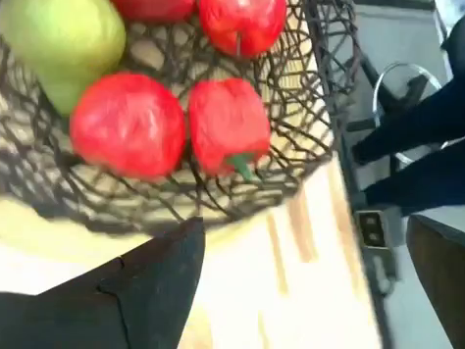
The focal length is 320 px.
how much further forward from the fingertips to the red apple @ (244, 20)
I need it in cm. Reply in plain English.
Close to 20.6 centimetres.
How much space is there between your fingertips and the big red fruit @ (129, 132)? I need it in cm. Reply in plain English.
17.3 centimetres in a straight line.
how far is the red apple @ (244, 20) off the gripper centerline, left or right? I need it in cm. Reply in plain English.
Estimate: 3.8 centimetres to the left.
What vertical offset, in the gripper frame, lies between the red apple @ (244, 20) and the gripper's approach axis? I need it in cm. Reply in plain English.
Jog 8.9 centimetres up.
